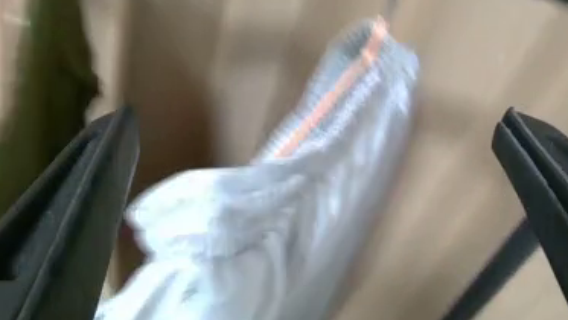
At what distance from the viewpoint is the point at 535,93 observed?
0.516 meters

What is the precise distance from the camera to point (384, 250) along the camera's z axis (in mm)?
732

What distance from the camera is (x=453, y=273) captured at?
735 millimetres

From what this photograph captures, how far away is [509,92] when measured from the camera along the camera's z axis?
1.709 ft

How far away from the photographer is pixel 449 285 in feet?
2.465
